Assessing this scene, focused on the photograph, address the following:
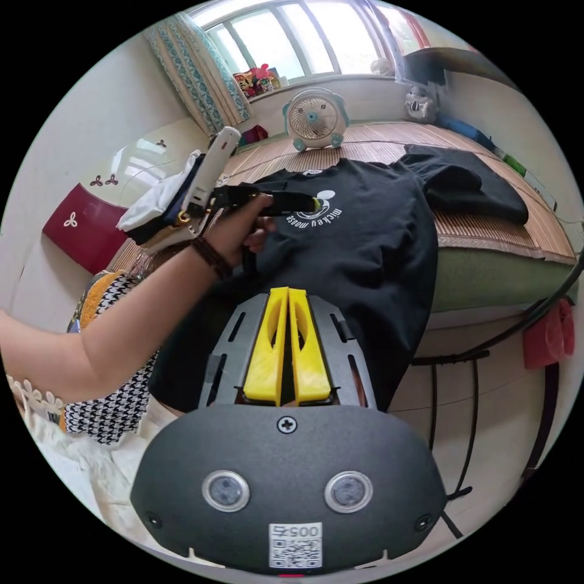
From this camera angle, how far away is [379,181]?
390 mm

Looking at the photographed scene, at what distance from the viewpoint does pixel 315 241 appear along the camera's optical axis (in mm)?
359

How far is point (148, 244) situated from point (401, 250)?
0.791 m

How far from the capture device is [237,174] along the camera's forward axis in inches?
33.02

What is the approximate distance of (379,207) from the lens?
0.342 m

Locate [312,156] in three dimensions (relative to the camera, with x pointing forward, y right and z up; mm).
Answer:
(642, 89, 659)

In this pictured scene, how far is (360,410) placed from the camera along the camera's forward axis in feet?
0.157

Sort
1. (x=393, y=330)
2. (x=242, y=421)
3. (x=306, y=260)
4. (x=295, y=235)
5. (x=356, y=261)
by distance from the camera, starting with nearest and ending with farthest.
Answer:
(x=242, y=421) < (x=393, y=330) < (x=356, y=261) < (x=306, y=260) < (x=295, y=235)

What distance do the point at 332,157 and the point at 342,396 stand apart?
2.728 feet

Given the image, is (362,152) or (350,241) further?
(362,152)

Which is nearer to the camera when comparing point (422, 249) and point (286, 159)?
point (422, 249)

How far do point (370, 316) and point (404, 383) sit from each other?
600 millimetres

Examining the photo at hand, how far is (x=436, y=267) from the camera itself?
24.8cm

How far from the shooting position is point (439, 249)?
25.0 cm

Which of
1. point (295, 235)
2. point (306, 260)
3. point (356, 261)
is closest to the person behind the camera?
point (356, 261)

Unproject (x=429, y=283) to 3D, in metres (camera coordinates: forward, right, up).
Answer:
(0.245, 0.242, 0.022)

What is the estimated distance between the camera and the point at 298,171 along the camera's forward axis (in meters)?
0.565

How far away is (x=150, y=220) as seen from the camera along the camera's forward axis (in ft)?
1.239

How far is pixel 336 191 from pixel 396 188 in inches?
6.66

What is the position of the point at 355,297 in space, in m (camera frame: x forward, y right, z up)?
(0.241, 0.092, -0.002)

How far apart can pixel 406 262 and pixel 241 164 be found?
50.18 inches

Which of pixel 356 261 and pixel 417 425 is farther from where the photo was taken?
pixel 417 425

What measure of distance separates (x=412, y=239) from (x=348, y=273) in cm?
15.5
